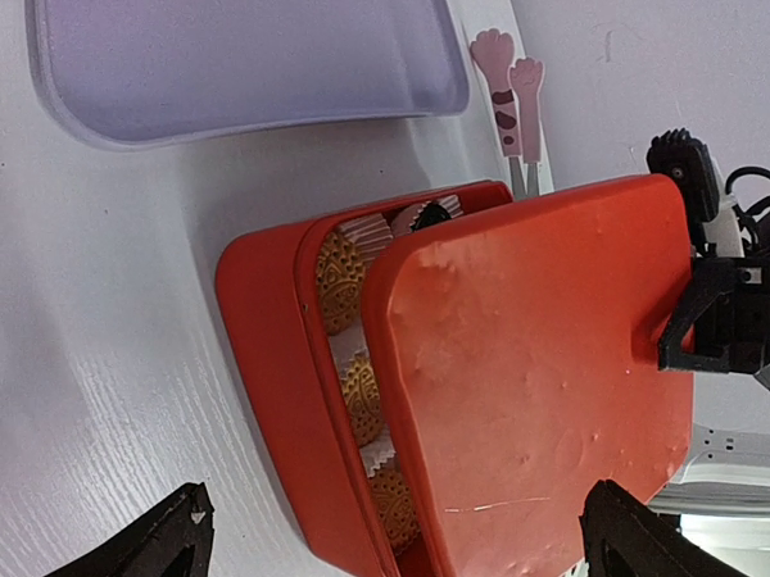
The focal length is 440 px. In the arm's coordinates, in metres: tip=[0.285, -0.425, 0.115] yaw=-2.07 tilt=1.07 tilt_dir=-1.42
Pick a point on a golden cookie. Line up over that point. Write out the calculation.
Golden cookie: pixel (340, 268)
Spot straight below the gripper: (180, 441)
Offset right in the image ≈ 0.074 m
Offset up in the image ≈ 0.077 m
Image right, in the arm's axes = (cos(yaw), sin(yaw)) = (cos(-2.07), sin(-2.07)) = (-0.479, -0.878)
Image up, in the arm's axes = (-sin(yaw), cos(yaw)) = (0.878, -0.479)
Move = offset right × image right + offset up × image up = 0.074 × (-0.479, -0.878) + 0.077 × (0.878, -0.479) = (0.032, -0.102) m
Goal = tip + move = (0.285, -0.425) + (0.032, -0.102) = (0.317, -0.527) m
Distance to move = √(0.032² + (-0.102)²) = 0.107 m
Lined up before the move (within 0.02 m)? 0.107 ≥ 0.02, so no
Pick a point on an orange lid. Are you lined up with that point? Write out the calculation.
Orange lid: pixel (515, 317)
Spot straight below the gripper: (180, 441)
Offset right in the image ≈ 0.063 m
Offset up in the image ≈ 0.049 m
Image right, in the arm's axes = (cos(yaw), sin(yaw)) = (cos(-2.07), sin(-2.07)) = (-0.479, -0.878)
Image up, in the arm's axes = (-sin(yaw), cos(yaw)) = (0.878, -0.479)
Move = offset right × image right + offset up × image up = 0.063 × (-0.479, -0.878) + 0.049 × (0.878, -0.479) = (0.013, -0.079) m
Goal = tip + move = (0.285, -0.425) + (0.013, -0.079) = (0.298, -0.504) m
Distance to move = √(0.013² + (-0.079)²) = 0.080 m
Lined up (within 0.02 m)? 0.080 ≥ 0.02, so no
